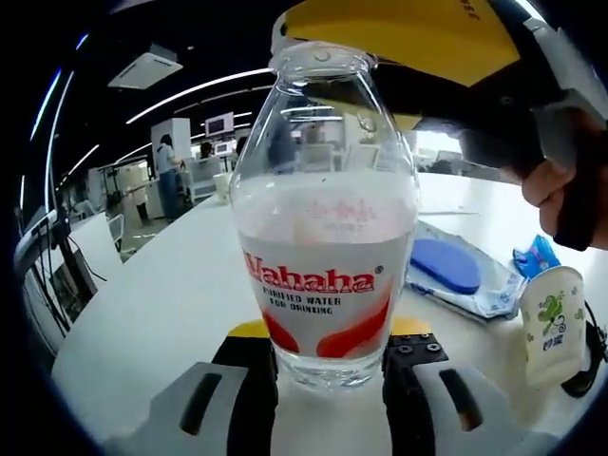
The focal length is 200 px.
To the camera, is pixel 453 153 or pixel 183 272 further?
pixel 453 153

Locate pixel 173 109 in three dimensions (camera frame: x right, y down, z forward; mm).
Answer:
(-3917, -3274, 3406)

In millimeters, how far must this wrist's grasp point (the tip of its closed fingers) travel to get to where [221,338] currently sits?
88

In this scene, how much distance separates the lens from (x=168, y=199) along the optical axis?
2.463m

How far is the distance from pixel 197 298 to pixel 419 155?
3596 millimetres

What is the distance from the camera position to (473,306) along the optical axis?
5.23 inches

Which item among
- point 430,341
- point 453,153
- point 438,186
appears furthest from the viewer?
point 453,153

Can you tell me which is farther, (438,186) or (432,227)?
(438,186)

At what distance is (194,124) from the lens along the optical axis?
397.8 centimetres

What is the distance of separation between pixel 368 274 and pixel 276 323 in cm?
3.6

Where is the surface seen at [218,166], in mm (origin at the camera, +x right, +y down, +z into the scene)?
(-1358, -887, 2287)

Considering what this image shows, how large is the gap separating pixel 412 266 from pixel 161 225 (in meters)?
3.584

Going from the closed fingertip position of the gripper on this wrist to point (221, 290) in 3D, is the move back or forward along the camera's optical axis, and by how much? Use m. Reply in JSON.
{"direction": "forward", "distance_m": 0.067}

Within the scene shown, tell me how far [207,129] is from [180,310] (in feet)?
11.663

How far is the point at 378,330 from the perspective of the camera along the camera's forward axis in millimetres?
61

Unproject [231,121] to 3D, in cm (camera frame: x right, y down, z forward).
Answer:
(-144.5, -179.7, 259.0)

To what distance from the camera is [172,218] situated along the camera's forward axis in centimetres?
260.3

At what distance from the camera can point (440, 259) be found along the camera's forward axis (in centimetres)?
20.2

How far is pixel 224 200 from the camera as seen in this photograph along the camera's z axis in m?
0.488

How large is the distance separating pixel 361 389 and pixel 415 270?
0.141 meters

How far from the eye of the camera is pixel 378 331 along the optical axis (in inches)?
2.43

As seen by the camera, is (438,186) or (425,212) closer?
(425,212)

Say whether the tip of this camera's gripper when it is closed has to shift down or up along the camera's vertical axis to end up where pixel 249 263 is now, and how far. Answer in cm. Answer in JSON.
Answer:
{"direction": "up", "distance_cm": 4.2}

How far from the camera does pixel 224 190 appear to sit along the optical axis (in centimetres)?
47.4

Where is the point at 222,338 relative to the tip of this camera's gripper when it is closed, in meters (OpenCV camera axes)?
(-0.079, 0.035, 0.010)

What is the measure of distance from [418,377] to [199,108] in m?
6.127

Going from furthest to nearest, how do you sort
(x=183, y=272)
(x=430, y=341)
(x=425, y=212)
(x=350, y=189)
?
1. (x=425, y=212)
2. (x=183, y=272)
3. (x=430, y=341)
4. (x=350, y=189)
